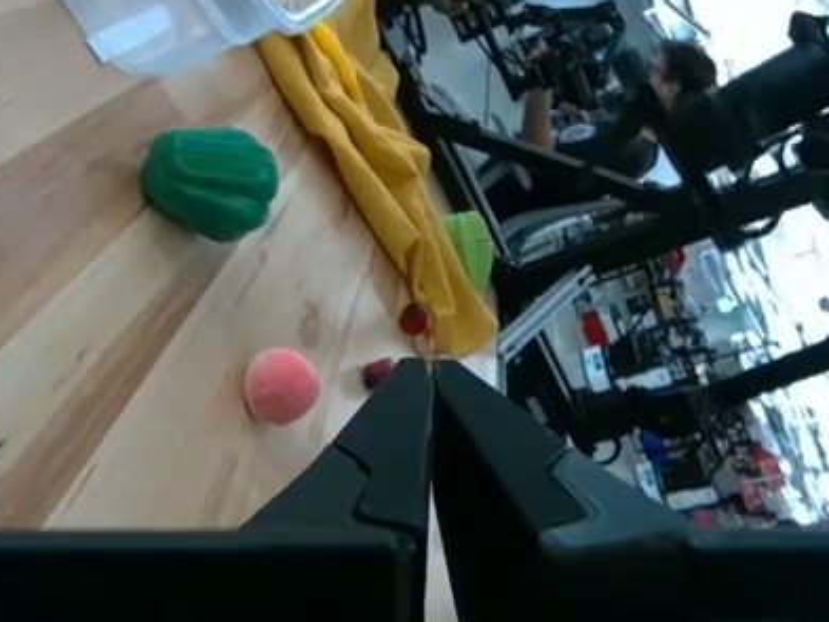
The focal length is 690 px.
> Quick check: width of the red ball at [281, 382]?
1.3 inches
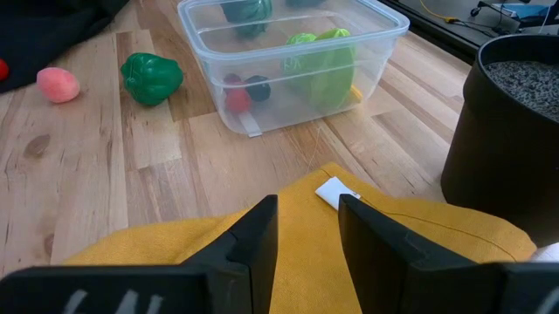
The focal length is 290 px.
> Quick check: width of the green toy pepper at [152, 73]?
1.9 inches
